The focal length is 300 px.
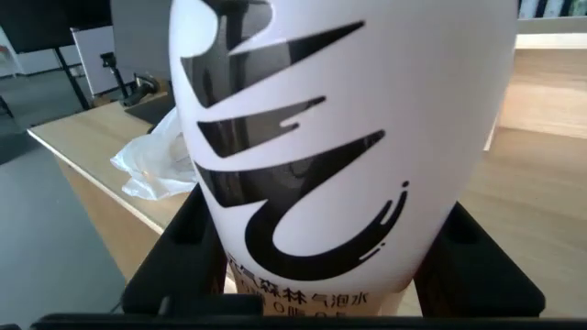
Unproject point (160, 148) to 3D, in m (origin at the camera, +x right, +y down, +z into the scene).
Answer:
(-0.253, -0.033, 0.586)

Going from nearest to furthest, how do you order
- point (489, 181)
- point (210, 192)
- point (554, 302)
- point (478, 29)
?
point (478, 29)
point (210, 192)
point (554, 302)
point (489, 181)

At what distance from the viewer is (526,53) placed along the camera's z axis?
465 millimetres

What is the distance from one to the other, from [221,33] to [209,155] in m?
0.025

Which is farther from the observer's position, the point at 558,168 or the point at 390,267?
the point at 558,168

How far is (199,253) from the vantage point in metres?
0.077

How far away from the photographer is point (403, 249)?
72 mm

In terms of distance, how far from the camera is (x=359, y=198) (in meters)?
0.061

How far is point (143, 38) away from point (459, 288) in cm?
95.7

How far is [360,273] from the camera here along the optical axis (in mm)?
73

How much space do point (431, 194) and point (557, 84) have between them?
565 millimetres

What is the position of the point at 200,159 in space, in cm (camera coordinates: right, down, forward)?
(-2.1, -0.1, 6.9)

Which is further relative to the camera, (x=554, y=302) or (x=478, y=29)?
(x=554, y=302)

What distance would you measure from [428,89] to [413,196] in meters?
0.023

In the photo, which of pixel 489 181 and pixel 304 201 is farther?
pixel 489 181

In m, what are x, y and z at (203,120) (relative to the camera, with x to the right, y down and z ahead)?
(-0.018, -0.009, 0.061)

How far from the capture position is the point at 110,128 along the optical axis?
814 millimetres

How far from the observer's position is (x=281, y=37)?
48mm

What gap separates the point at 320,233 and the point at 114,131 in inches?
34.16

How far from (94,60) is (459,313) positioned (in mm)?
1489

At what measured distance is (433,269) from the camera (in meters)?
0.082

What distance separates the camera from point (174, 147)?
61.4 centimetres

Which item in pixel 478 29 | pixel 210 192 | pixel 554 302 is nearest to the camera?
pixel 478 29
